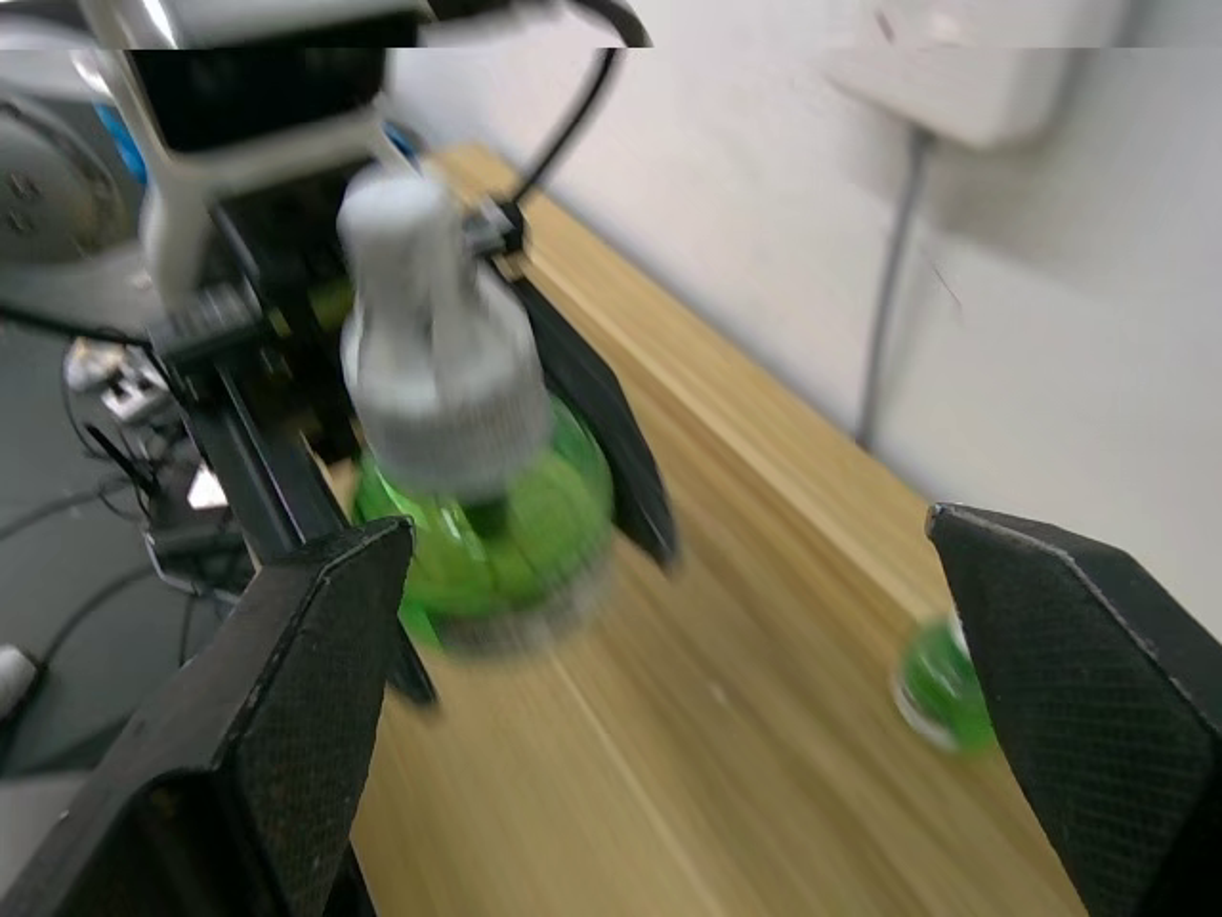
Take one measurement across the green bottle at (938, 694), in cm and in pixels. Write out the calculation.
Physical size ≈ 4.4 cm
Edge pixels: (919, 633), (956, 752)
Apparent size = √((956 − 919)² + (752 − 633)²) = 125 px
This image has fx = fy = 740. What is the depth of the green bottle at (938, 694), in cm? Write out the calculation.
Distance from the camera = focal length × physical size / apparent size = 740 × 4.4 / 125 = 26.0 cm
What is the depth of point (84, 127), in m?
0.202
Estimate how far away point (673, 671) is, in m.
0.298
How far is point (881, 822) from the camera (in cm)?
25.4
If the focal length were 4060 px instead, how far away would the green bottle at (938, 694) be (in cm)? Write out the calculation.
Distance from the camera = focal length × physical size / apparent size = 4060 × 4.4 / 125 = 142.9 cm
